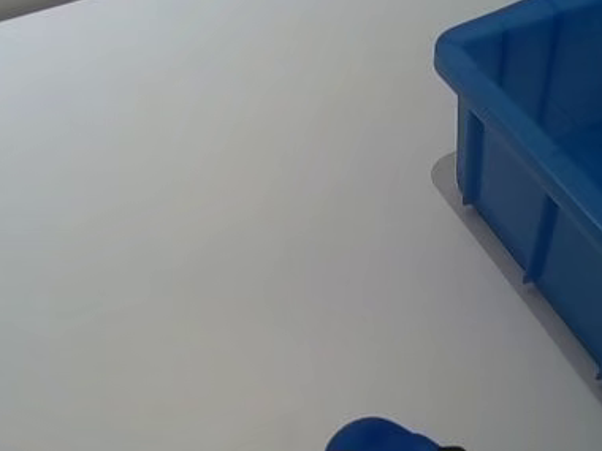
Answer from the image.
When the point at (411, 367) and the point at (309, 228) are compared by camera distance, the farther is the point at (309, 228).
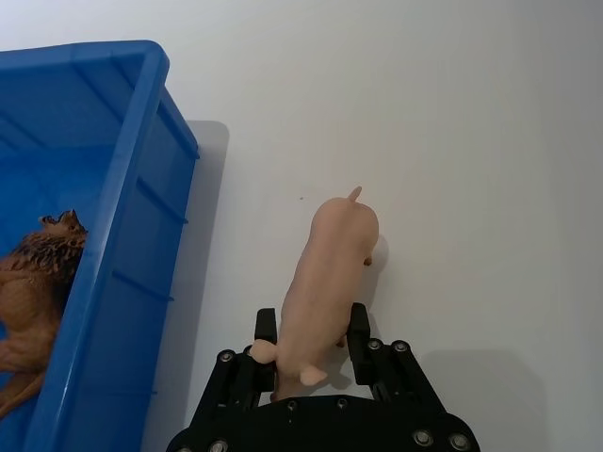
When the point at (89, 16) and the pink doll located at (330, 264) are compared by camera distance, the farther is the point at (89, 16).
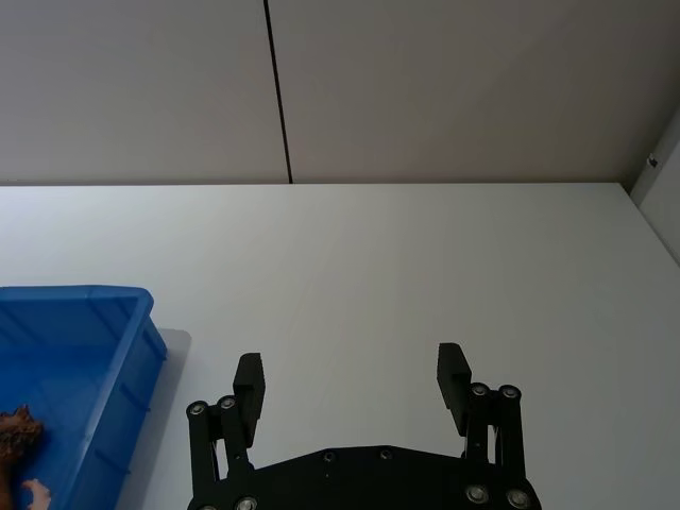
When the box located at (143, 340) and the white table located at (424, 267) are compared by camera distance, the farther is the white table.
